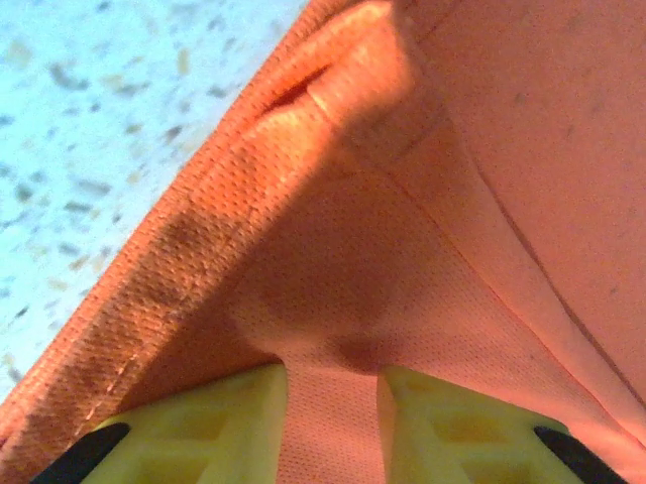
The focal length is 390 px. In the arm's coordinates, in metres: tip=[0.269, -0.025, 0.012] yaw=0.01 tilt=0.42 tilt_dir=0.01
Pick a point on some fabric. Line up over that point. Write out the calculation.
Fabric: at (416, 196)
Where the gripper would land: (325, 380)
Offset right in the image ≈ 0.021 m
Offset up in the image ≈ 0.044 m
Image right, in the arm's axes = (cos(yaw), sin(yaw)) = (cos(0.01), sin(0.01)) = (1.000, 0.010)
Image up, in the arm's axes = (-sin(yaw), cos(yaw)) = (-0.010, 1.000)
Move = offset right * image right + offset up * image up = 0.021 * (1.000, 0.010) + 0.044 * (-0.010, 1.000) = (0.021, 0.044) m
New position = tip + move = (0.269, -0.025) + (0.021, 0.044) = (0.290, 0.019) m
Distance to move = sqrt(0.021^2 + 0.044^2) = 0.049 m
Lined up already (within 0.02 m)? 0.049 >= 0.02, so no
